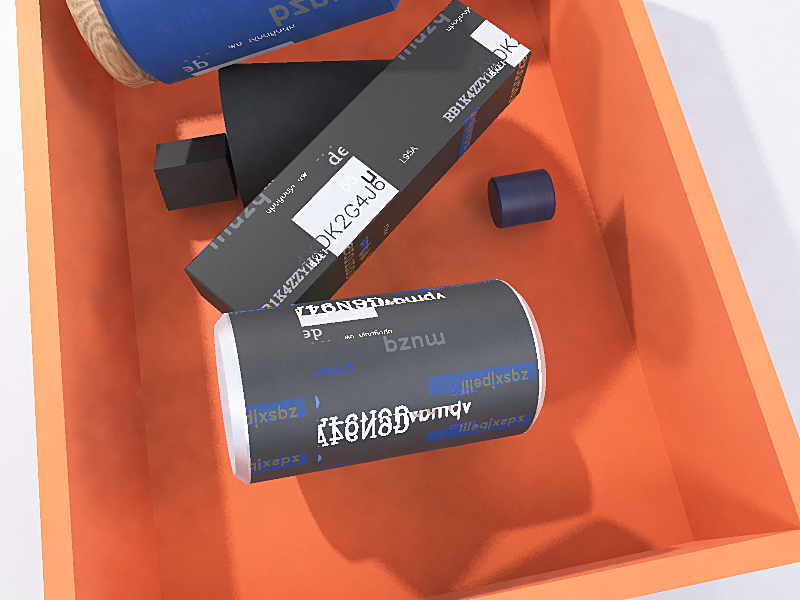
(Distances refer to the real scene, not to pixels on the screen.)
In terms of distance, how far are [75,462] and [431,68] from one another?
23.6 cm

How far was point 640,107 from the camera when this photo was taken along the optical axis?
38.8cm

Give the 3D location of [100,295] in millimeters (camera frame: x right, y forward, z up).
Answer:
(-150, 398, 2)

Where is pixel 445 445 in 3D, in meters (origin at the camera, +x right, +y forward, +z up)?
(0.018, 0.315, -0.058)

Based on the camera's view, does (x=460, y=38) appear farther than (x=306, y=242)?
Yes

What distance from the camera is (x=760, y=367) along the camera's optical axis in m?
0.33

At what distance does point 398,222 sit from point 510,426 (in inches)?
4.88

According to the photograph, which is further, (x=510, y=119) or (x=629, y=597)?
(x=510, y=119)

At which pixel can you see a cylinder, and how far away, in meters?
[521, 198], 0.452 meters

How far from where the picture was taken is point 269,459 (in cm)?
28.5

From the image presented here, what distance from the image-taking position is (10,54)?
0.52m

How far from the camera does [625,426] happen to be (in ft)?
1.44

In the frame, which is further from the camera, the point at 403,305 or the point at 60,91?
the point at 60,91

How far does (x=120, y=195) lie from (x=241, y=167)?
0.367ft

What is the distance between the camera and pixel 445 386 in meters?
0.30

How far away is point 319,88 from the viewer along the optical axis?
411 mm

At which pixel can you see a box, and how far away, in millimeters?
[365, 168], 363 millimeters

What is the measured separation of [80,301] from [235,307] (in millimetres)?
81

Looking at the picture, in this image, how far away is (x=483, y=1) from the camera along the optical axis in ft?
1.74
